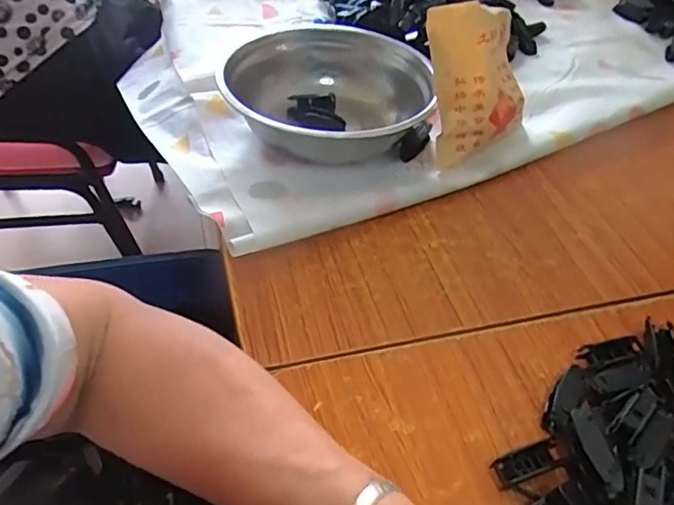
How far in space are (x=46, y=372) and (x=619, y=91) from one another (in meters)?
0.642

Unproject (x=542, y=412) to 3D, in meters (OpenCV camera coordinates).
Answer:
(0.136, 0.106, 0.362)

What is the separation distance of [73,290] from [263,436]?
5.62 inches

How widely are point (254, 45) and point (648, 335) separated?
0.442m

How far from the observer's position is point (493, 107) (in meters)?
0.498

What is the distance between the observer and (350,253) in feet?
1.460

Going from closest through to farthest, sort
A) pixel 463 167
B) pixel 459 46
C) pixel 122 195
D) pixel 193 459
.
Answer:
pixel 193 459 → pixel 459 46 → pixel 463 167 → pixel 122 195

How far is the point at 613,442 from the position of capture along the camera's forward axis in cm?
33.1

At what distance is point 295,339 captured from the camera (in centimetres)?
38.5

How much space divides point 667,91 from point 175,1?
0.623 m

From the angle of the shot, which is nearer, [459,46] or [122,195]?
[459,46]

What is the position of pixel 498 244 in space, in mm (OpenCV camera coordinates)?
(138, -7, 469)

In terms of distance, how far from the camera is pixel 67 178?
884 mm

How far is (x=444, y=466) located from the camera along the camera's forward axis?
13.18 inches

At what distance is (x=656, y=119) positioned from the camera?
0.609 meters

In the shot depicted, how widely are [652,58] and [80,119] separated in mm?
770

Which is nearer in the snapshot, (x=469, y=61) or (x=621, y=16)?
(x=469, y=61)

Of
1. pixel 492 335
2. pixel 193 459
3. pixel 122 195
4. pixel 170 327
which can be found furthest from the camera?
pixel 122 195

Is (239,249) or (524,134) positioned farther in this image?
(524,134)

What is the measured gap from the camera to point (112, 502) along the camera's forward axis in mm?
670

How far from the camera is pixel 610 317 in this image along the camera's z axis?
1.385ft

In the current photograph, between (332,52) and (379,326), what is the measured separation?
332 mm

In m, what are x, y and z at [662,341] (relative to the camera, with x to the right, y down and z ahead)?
(0.236, 0.065, 0.398)
